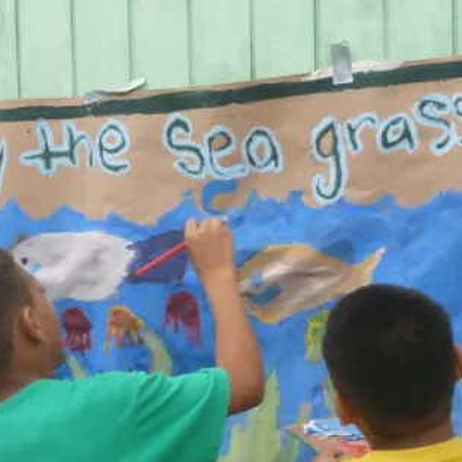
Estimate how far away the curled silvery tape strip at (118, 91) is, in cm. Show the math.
Edges: (84, 100), (146, 82)
True span ≈ 13.7 cm
Apparent span = √((146 − 84)² + (100 − 82)²) = 65 px
Focal length ≈ 1080 px
Distance from the camera = focal length × true span / apparent span = 1080 × 13.7 / 65 = 227.6 cm
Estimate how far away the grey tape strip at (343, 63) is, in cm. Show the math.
Edges: (340, 41), (343, 84)
True span ≈ 8.2 cm
Apparent span = √((343 − 340)² + (84 − 41)²) = 43 px
Distance from the camera = focal length × true span / apparent span = 1080 × 8.2 / 43 = 206.0 cm
